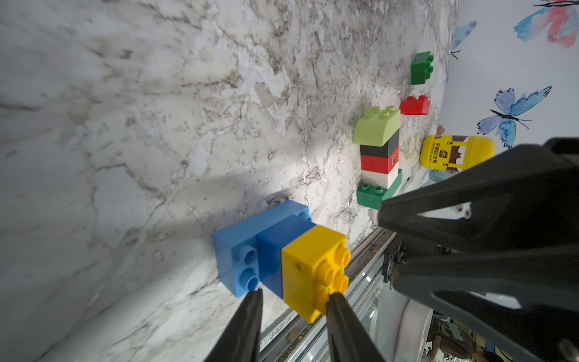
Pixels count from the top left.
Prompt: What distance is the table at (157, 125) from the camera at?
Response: 8.7 cm

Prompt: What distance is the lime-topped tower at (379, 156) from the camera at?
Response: 22.3 cm

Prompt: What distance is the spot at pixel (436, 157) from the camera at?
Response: 44.4 cm

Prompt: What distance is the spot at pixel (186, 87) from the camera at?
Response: 9.3 cm

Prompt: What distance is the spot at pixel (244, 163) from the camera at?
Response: 12.3 cm

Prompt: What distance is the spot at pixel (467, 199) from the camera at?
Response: 9.0 cm

